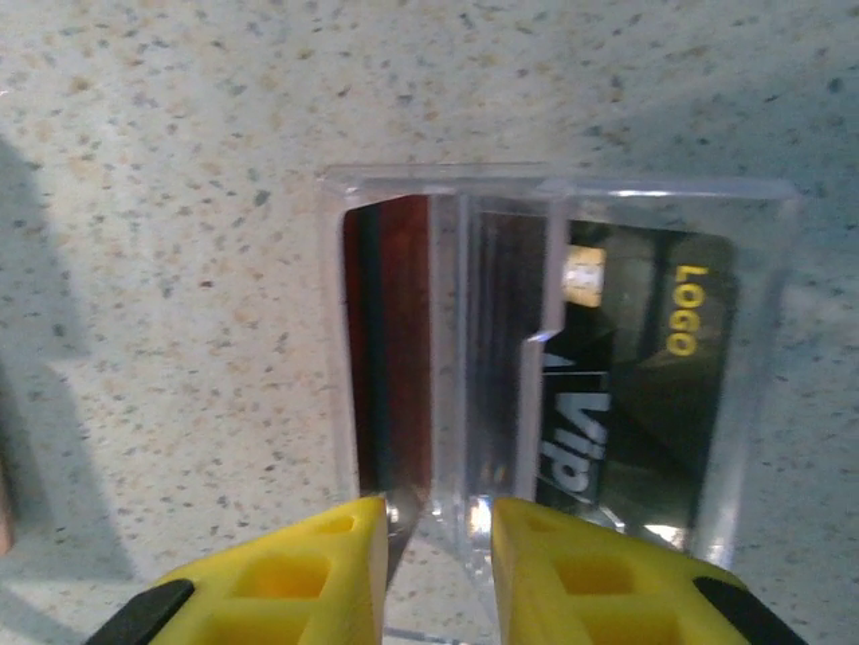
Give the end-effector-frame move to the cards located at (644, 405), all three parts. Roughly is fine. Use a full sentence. Your fingertips get to the cards located at (644, 405) if you move the hand 36 mm to the right, 19 mm up and 9 mm forward.
